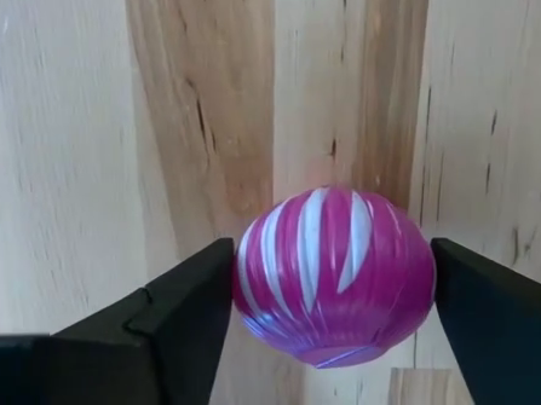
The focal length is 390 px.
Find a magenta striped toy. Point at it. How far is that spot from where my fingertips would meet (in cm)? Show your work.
Where the fingertips would meet: pixel (340, 259), depth ≈ 11.0 cm
Magenta striped toy: pixel (333, 276), depth ≈ 8.5 cm
Ahead = object depth − fingertip depth = 8.5 − 11.0 = -2.5 cm
Right of the fingertips ≈ -0.4 cm
Down from the fingertips ≈ -0.1 cm
Straight-line distance = √(ahead² + right² + down²) = √((-2.5)² + (-0.4)² + (-0.1)²) = 2.5 cm
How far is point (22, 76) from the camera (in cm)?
11.9
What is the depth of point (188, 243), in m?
0.13
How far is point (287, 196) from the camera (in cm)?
12.7
